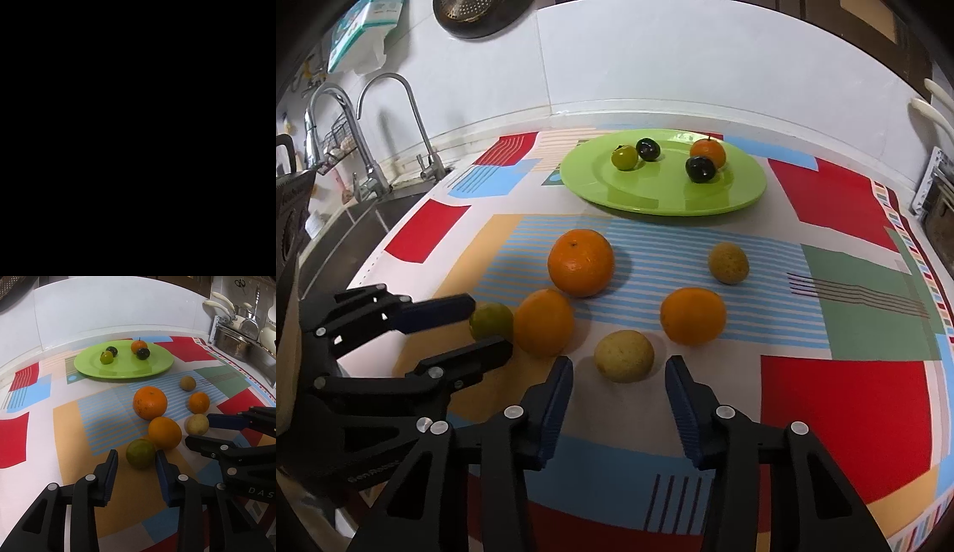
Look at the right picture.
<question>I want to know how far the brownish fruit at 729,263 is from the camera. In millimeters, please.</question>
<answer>150 mm</answer>
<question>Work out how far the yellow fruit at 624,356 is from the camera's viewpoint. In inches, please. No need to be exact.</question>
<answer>5 in</answer>
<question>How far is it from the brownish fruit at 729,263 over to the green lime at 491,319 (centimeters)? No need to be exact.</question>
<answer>14 cm</answer>
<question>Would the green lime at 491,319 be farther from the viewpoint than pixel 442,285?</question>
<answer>no</answer>
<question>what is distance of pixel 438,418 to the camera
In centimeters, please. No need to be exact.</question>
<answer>7 cm</answer>
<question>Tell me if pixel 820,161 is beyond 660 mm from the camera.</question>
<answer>no</answer>
